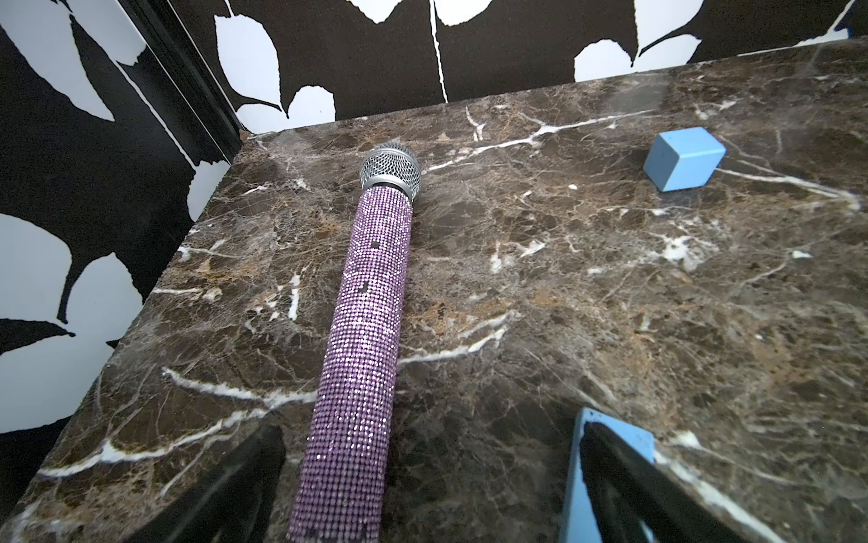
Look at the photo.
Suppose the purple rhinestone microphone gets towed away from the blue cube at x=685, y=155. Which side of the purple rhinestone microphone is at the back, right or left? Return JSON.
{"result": "right"}
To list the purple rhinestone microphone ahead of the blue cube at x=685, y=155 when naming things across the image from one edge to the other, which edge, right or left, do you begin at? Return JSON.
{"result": "left"}
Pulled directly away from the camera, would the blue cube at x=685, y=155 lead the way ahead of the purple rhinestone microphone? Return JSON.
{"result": "yes"}
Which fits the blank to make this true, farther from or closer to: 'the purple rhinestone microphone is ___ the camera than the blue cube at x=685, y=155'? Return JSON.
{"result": "closer to"}
